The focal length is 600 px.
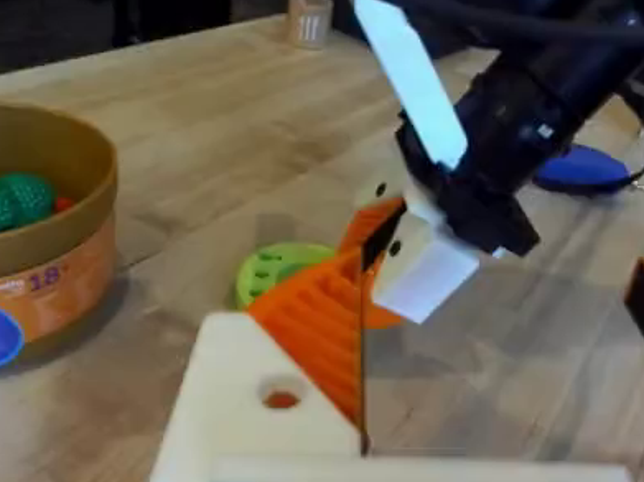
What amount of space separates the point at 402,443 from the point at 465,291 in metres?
0.153

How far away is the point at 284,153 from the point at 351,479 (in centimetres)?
51.4

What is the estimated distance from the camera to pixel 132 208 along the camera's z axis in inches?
18.90

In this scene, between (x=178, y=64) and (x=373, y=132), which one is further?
(x=178, y=64)

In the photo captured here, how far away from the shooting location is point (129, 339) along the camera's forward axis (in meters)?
0.372

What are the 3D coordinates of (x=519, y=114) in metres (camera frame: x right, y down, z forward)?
(0.098, -0.063, 0.293)

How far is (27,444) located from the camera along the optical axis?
0.308 metres

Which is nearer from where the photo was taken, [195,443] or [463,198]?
[195,443]

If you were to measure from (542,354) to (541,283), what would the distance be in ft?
0.268

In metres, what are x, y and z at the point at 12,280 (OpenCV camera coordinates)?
(-0.148, 0.019, 0.296)

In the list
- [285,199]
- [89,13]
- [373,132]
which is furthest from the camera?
[89,13]

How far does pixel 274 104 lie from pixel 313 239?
0.811 feet

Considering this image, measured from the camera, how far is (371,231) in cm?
37.1

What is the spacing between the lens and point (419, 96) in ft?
0.900

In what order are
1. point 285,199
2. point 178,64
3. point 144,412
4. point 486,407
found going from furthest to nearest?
point 178,64 > point 285,199 > point 486,407 > point 144,412

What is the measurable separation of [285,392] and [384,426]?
0.819 feet

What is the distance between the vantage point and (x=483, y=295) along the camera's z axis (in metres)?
0.452

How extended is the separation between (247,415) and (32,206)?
0.813 ft

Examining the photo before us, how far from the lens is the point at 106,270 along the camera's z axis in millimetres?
358

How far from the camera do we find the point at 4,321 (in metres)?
0.310

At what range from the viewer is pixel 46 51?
2536mm

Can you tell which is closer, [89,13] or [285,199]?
[285,199]

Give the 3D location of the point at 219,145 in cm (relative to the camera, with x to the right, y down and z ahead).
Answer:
(-9.7, -9.1, 57.9)
